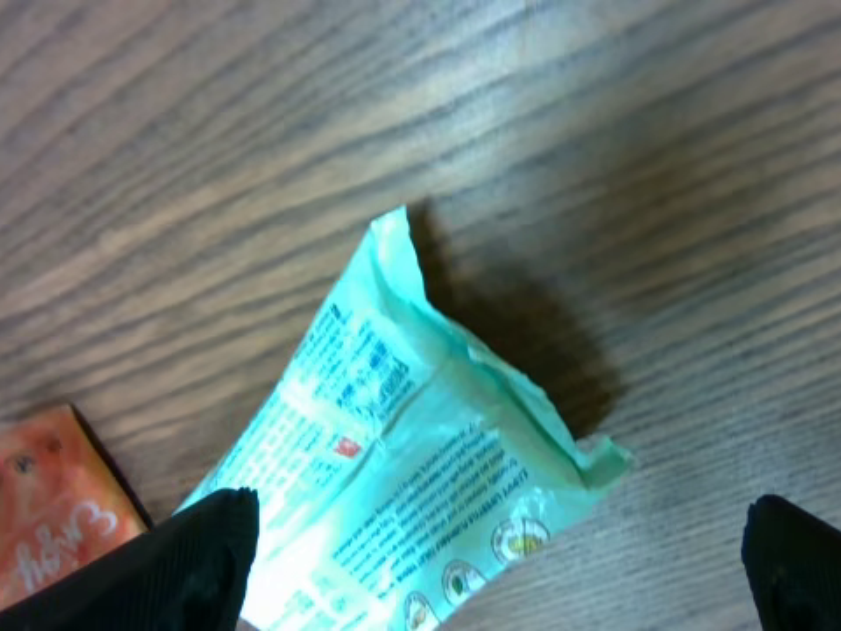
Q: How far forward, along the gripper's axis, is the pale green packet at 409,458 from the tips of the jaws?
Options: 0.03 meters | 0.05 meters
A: 0.03 meters
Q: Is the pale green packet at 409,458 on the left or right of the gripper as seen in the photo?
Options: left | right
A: left
